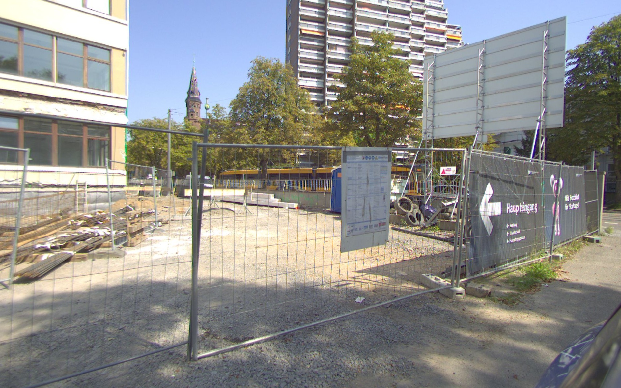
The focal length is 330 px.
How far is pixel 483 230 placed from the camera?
5004mm

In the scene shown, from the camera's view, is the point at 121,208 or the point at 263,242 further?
the point at 121,208

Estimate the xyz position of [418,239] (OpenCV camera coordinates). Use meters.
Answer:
(3.01, 1.23, 9.15)

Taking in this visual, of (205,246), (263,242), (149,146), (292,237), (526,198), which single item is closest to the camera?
(526,198)

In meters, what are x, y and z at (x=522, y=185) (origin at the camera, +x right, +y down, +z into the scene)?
(3.74, -0.14, 5.80)

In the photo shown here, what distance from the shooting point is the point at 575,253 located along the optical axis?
7.27 m

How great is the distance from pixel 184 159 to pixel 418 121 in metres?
28.1

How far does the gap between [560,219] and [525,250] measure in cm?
232

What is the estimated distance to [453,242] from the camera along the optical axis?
28.7ft

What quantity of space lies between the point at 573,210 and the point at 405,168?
20550 mm

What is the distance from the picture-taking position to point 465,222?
4506 mm

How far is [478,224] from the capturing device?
16.0ft

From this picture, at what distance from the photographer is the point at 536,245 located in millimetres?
6435

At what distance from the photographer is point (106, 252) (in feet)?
21.8

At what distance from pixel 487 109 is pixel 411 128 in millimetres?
6191

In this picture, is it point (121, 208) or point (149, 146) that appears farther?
point (149, 146)

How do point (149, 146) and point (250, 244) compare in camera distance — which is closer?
point (250, 244)

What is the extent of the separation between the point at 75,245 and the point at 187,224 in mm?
4586

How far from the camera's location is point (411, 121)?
19.9 m

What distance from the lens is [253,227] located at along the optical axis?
36.1ft

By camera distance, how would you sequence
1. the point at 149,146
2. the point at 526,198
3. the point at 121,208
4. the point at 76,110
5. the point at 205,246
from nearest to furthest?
1. the point at 526,198
2. the point at 205,246
3. the point at 121,208
4. the point at 76,110
5. the point at 149,146

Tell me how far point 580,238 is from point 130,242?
452 inches

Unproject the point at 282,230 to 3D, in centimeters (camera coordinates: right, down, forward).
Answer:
(-89, 112, 1052)
